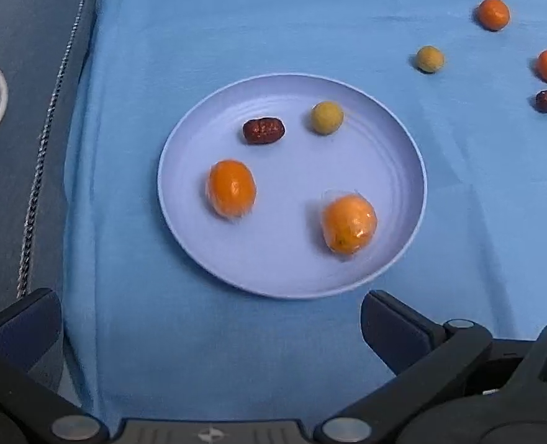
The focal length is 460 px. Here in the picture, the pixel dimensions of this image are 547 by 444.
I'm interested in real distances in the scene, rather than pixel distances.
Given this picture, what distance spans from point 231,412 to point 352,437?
23.6 cm

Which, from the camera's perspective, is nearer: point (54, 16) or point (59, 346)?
point (59, 346)

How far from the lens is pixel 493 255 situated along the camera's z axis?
32.8cm

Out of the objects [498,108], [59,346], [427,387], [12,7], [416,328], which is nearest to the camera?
[427,387]

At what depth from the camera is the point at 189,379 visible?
0.934ft

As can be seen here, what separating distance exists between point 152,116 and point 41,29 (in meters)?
0.127

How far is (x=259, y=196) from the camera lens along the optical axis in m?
0.350

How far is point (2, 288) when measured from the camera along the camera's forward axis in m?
0.241

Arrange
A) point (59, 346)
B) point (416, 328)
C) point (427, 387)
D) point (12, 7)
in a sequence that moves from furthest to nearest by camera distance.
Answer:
point (12, 7)
point (59, 346)
point (416, 328)
point (427, 387)

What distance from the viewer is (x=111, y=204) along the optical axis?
34.0cm

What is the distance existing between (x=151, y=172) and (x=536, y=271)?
318 millimetres

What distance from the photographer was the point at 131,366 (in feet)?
0.928

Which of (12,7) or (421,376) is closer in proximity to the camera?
(421,376)

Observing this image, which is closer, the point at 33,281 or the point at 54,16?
the point at 33,281

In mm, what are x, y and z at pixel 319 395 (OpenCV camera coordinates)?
(32, 113, 285)

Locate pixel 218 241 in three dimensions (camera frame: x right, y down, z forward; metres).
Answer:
(-0.039, 0.014, 0.329)

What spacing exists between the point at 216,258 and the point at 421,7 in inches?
14.80

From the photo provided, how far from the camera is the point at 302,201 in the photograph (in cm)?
34.9

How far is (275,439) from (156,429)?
1.7 centimetres

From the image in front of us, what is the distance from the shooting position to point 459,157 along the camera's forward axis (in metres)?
0.372

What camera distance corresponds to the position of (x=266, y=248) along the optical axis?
330mm

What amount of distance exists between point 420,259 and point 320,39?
252mm

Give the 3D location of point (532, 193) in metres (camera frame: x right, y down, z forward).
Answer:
(0.226, -0.020, 0.355)
